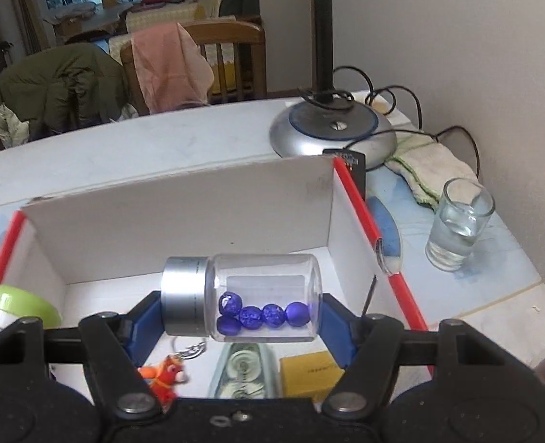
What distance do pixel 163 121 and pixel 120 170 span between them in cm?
13.9

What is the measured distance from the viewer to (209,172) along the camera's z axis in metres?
0.28

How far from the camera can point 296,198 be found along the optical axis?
30.9cm

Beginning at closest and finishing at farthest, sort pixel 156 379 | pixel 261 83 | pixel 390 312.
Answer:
1. pixel 390 312
2. pixel 156 379
3. pixel 261 83

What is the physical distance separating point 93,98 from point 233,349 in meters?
1.16

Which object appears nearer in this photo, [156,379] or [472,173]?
[156,379]

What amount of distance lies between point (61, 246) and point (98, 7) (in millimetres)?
4552

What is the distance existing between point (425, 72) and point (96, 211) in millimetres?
579

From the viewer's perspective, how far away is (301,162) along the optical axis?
0.29 meters

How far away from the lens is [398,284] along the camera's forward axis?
201 millimetres

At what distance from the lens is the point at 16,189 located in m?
0.46

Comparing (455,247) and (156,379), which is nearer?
(156,379)

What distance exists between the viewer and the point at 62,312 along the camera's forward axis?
304 mm

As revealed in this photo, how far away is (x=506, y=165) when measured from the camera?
427 mm

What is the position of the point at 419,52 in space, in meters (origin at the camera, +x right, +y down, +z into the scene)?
(0.276, -0.307, 0.568)

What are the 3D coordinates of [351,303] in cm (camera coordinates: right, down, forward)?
(6.9, 7.0, 30.1)

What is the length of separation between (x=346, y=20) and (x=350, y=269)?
785mm

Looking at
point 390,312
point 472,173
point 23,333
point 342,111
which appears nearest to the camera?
point 23,333

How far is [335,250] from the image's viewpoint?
12.96 inches

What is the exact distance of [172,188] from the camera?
0.921ft

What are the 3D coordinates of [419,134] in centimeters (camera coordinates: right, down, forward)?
(22.7, -13.1, 50.6)

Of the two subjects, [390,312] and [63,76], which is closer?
[390,312]

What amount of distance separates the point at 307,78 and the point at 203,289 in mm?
2271
